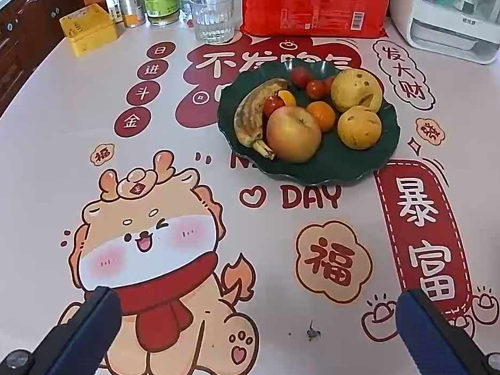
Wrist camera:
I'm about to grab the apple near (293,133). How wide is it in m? 0.06 metres
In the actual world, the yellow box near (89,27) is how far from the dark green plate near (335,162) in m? 0.56 metres
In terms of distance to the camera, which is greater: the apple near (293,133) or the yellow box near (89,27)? the yellow box
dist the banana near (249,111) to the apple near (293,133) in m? 0.07 metres
